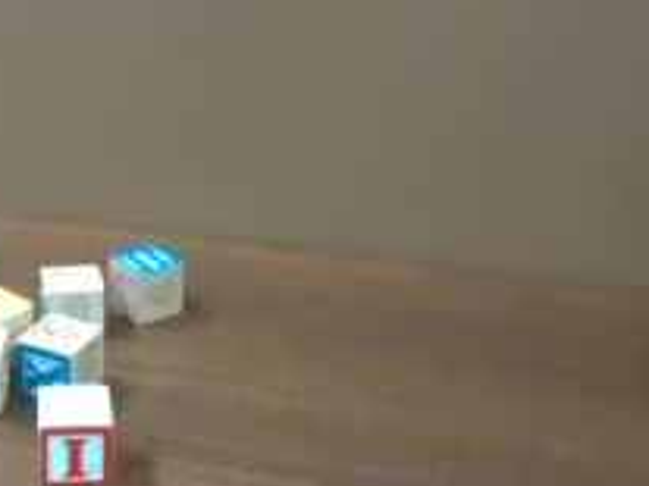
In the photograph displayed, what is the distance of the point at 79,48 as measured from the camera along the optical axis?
603 millimetres

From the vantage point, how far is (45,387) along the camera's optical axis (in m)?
0.408

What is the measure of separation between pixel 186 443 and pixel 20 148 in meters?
0.281

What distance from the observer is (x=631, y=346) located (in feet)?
1.841

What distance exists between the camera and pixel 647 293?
24.59 inches

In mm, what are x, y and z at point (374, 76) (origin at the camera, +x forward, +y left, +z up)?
(597, -24, 93)

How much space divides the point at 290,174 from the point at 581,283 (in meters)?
0.177

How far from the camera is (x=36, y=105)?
619 mm

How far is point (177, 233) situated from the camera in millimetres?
643

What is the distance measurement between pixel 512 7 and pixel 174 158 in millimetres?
207

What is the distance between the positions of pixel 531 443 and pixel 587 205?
194 mm

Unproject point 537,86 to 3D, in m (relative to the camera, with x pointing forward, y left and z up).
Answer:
(0.593, -0.110, 0.084)

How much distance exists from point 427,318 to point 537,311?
0.206 ft

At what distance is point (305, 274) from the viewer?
1.989ft

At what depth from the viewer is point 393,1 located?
1.904 ft

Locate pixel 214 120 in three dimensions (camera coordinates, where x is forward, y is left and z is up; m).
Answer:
(0.615, 0.067, 0.073)

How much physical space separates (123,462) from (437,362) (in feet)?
0.585

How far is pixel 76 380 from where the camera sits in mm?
445
